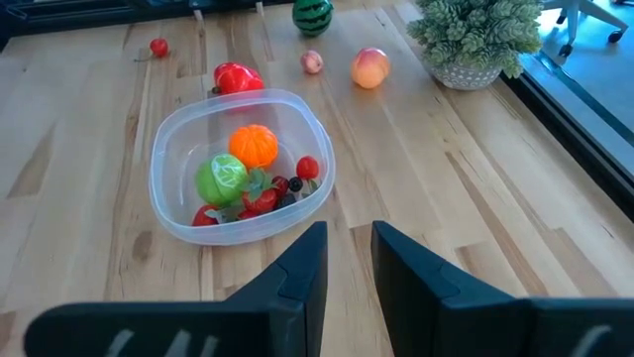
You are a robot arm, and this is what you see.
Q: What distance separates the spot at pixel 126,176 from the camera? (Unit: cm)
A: I'd say 35.8 centimetres.
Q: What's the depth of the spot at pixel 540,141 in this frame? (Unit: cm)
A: The camera is 38.8 centimetres from the spot at pixel 540,141.
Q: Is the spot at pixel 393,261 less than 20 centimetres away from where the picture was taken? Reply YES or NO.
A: YES
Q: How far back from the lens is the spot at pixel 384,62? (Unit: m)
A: 0.427 metres or so.
